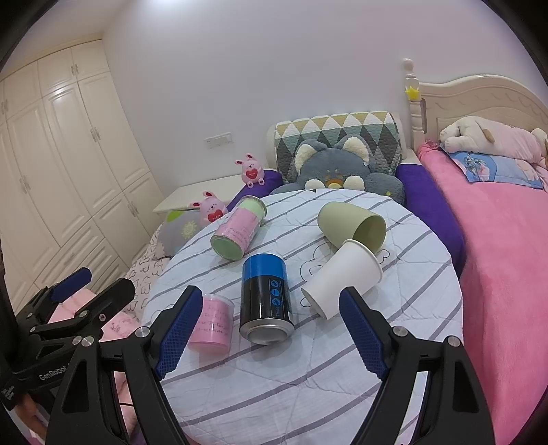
Query: For my depth test, please say which of the pink tub located at (212,325) and the round striped table located at (291,394) is the farther object.
Result: The pink tub is deeper.
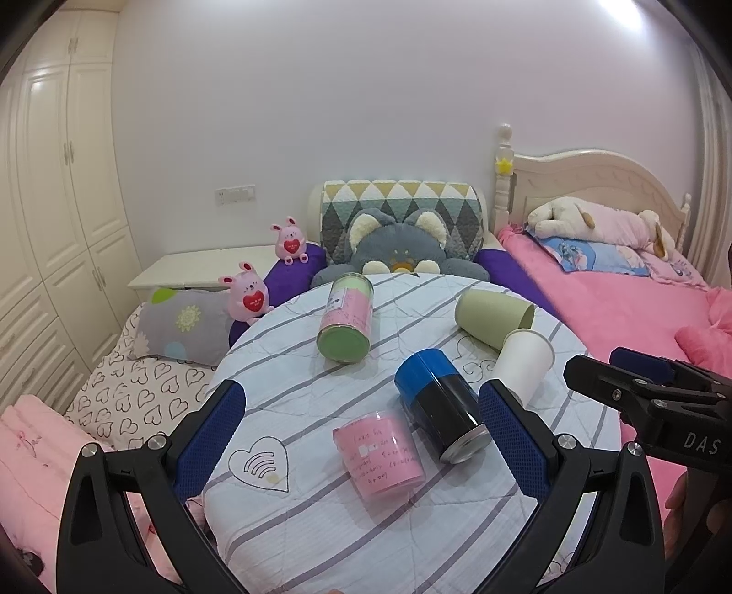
Query: For my depth test, please say which of the blue-and-black can located at (438,404) and the spot at (234,421) is the farther object.
Result: The blue-and-black can located at (438,404) is deeper.
